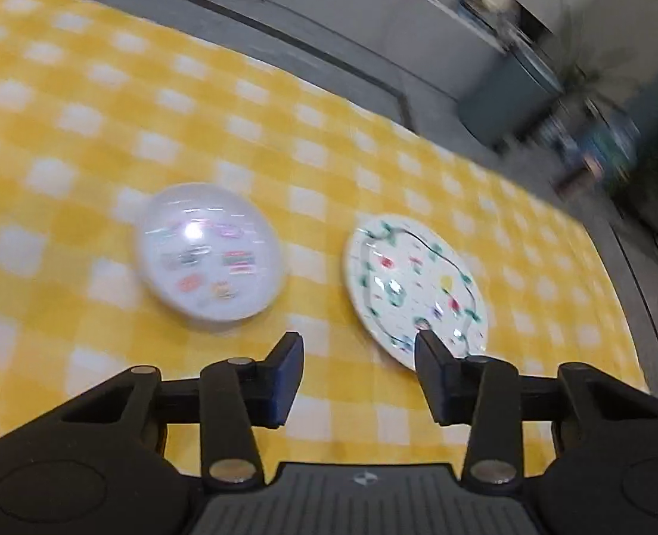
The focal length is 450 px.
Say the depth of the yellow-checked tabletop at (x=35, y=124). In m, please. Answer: 0.25 metres
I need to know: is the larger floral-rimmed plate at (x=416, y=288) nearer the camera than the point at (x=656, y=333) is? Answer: yes
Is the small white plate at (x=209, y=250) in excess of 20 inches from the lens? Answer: no
